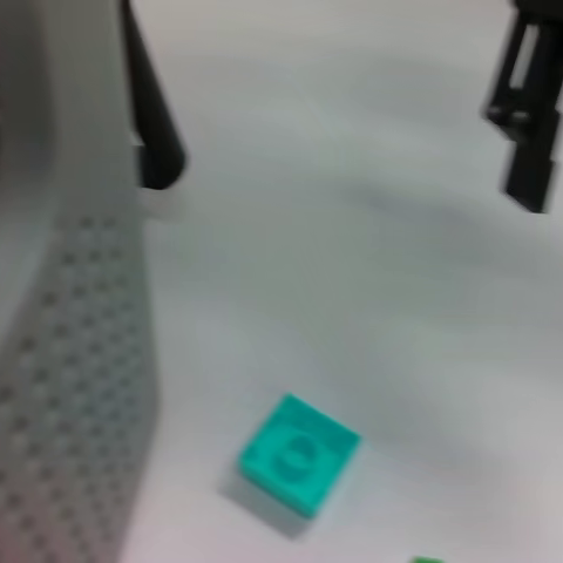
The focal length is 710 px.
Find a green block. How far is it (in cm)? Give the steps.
Location: (296, 458)
Edges: (272, 495), (322, 413)
Size in pixels = sqrt((322 - 272)^2 + (495 - 413)^2) = 96 px
True size: about 3.3 cm
Distance from the camera = focal length * true size / size in pixels = 710 * 3.3 / 96 = 24.4 cm
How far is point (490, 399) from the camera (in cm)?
27.2
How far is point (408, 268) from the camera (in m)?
0.311
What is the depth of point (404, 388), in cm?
27.3
